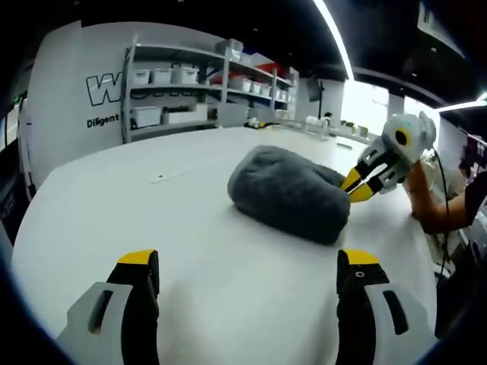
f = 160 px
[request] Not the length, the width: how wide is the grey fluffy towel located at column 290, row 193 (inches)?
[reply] Something like 4.1 inches.
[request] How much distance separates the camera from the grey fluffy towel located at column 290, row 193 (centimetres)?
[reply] That's 19.7 centimetres.
